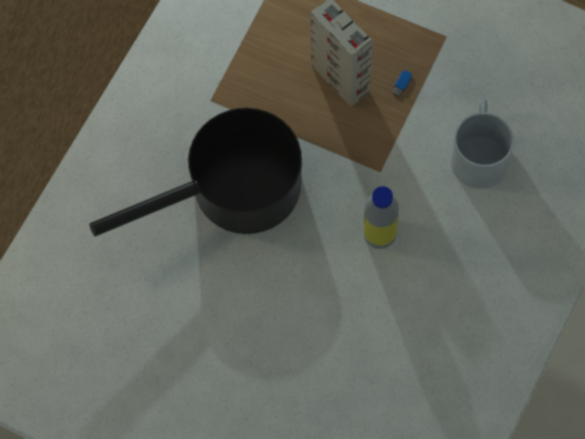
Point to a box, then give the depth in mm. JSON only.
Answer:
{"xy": [341, 51], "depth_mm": 2702}

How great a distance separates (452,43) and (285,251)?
0.439m

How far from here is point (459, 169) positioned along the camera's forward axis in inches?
108.52

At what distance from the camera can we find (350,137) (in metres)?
2.819

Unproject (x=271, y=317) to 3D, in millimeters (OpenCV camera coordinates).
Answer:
(-31, 146, 2713)

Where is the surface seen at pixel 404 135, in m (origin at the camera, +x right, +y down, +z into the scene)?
(0.173, -0.130, 2.819)

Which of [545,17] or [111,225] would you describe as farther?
[545,17]

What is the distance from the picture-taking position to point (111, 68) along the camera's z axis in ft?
11.322

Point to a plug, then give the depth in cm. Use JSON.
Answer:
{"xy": [402, 82], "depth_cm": 284.2}

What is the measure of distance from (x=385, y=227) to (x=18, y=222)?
936 millimetres

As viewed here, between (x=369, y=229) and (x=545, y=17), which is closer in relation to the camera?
(x=369, y=229)

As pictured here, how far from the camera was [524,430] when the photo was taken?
3442mm

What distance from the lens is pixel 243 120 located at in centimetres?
276.8

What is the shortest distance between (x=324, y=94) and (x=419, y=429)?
21.89 inches

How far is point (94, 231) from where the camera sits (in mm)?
2639

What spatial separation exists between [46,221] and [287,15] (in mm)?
509

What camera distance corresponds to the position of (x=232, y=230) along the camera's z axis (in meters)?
2.758

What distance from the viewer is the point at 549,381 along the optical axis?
3.476m
